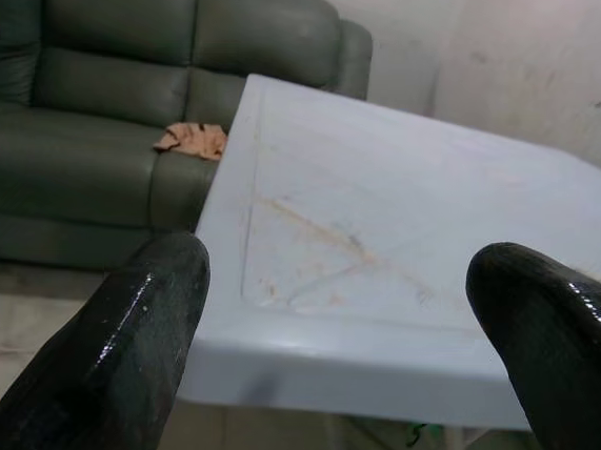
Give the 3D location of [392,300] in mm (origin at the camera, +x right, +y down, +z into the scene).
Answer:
(59, 48, 274)

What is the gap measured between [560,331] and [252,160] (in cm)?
39.6

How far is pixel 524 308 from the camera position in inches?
3.15

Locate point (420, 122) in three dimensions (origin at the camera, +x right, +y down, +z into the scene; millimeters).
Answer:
(241, -206, 846)

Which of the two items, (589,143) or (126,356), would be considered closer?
(126,356)

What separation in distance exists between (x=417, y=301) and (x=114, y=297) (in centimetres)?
24.0

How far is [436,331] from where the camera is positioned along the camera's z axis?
254 mm

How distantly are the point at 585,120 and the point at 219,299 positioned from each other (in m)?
1.145

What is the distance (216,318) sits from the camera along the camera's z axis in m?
0.217

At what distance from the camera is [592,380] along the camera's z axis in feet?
0.207

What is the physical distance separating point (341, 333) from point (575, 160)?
875 mm

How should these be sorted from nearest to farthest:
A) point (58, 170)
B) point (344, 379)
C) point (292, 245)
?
1. point (344, 379)
2. point (292, 245)
3. point (58, 170)

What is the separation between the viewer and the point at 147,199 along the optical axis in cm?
106.8

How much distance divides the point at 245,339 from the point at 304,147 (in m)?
0.360

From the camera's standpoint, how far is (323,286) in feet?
0.884

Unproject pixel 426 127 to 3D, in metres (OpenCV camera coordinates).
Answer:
(0.247, -0.190, 0.822)

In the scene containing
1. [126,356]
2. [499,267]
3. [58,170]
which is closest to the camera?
[126,356]

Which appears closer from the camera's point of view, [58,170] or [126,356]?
[126,356]

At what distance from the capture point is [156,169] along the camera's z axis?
106.0 centimetres

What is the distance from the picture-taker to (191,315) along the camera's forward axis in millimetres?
90

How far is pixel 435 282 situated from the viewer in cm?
30.7

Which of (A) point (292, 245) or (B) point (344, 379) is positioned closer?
(B) point (344, 379)
